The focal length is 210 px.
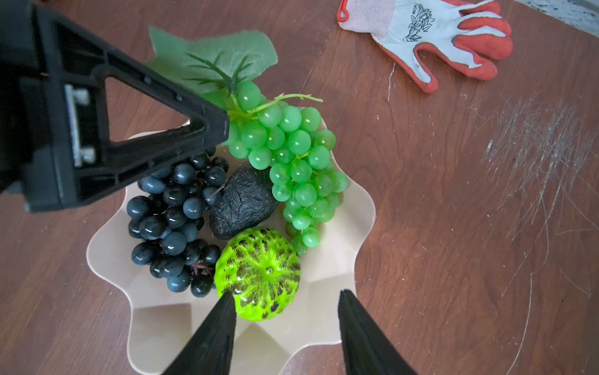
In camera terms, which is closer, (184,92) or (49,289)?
(184,92)

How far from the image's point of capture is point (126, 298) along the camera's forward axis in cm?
24.3

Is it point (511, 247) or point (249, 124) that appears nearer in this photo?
point (249, 124)

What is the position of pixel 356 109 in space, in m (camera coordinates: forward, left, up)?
(0.270, -0.083, 0.091)

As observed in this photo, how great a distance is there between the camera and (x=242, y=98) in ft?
0.500

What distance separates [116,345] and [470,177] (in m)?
0.458

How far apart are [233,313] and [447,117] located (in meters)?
0.317

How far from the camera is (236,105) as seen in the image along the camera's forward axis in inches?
6.12

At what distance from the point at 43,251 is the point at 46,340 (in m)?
0.094

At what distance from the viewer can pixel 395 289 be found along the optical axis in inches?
9.54

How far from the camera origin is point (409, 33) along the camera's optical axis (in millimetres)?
270

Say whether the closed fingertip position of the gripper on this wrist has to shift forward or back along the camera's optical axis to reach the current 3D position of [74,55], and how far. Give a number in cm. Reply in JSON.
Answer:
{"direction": "back", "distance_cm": 1.8}

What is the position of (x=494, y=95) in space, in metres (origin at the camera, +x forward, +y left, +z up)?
(0.273, -0.266, 0.108)

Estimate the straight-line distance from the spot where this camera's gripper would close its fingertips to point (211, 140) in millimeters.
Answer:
96

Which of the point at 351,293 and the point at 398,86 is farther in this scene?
the point at 398,86

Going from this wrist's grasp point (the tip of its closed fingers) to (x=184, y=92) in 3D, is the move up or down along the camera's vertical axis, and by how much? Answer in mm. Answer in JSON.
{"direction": "up", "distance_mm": 95}

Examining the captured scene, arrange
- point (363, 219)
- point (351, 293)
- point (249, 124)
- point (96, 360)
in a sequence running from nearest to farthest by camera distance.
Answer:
point (351, 293) → point (249, 124) → point (363, 219) → point (96, 360)

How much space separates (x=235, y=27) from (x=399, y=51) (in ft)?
0.717

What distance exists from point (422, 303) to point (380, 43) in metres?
0.300

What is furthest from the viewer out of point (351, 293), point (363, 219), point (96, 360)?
point (96, 360)

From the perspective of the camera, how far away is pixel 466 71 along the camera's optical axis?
0.866 ft

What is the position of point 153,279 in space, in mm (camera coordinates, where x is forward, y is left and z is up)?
(203, 133, -85)

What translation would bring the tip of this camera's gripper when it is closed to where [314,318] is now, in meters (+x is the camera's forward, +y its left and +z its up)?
(0.094, -0.021, -0.062)

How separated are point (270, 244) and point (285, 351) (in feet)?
0.281

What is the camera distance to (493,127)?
268mm

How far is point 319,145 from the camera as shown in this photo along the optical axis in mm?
177

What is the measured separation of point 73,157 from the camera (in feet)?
0.282
